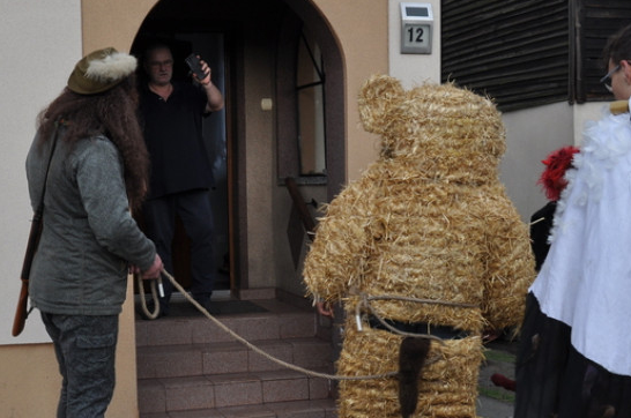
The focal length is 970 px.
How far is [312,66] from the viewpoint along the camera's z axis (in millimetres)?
7445

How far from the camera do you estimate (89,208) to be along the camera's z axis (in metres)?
4.04

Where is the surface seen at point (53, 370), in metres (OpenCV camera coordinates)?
(-1.54, 0.95, 5.63)

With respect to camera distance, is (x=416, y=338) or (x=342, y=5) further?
(x=342, y=5)

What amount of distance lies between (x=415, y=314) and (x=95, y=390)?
1423 millimetres

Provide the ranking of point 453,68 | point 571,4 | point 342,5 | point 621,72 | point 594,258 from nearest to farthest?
point 594,258 < point 621,72 < point 342,5 < point 571,4 < point 453,68

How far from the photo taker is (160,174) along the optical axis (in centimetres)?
694

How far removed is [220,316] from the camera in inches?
275

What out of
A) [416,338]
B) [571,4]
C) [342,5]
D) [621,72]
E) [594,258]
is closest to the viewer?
[594,258]

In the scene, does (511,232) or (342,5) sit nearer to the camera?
(511,232)

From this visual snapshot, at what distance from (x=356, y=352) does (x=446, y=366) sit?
0.38 meters

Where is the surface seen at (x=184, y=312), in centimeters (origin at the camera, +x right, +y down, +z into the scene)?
(-97, 76, 713)

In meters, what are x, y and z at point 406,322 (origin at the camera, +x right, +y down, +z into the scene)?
(0.38, 0.48, 4.09)

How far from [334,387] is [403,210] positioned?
8.58ft

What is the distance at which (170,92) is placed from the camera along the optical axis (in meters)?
7.01

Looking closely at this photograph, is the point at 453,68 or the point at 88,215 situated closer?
the point at 88,215

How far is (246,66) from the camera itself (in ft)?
26.1

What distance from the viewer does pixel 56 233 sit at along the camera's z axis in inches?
165

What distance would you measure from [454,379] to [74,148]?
187 cm

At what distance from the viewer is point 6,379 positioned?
555 cm

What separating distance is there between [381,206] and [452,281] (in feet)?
1.40

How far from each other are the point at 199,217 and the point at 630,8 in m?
6.56

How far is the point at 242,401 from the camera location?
6.21m
